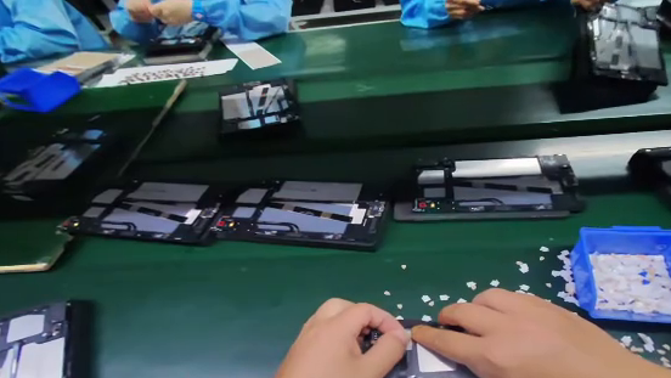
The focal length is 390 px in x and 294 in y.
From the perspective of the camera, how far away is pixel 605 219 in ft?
1.61

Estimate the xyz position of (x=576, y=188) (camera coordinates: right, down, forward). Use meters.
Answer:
(0.358, -0.001, 0.542)

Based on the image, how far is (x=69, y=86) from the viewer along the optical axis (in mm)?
1055

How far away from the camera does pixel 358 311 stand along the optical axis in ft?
0.93

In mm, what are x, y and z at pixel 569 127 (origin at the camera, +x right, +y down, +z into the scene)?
(418, -140, 684)

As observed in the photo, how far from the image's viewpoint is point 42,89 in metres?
1.03

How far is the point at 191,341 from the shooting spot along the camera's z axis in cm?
45.0

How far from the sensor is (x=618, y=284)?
393 millimetres

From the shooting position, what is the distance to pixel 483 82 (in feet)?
2.84

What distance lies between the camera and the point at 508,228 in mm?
507

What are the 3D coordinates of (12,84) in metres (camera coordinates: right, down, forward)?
(-0.689, -0.275, 1.038)

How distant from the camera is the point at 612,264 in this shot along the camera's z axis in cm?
42.0
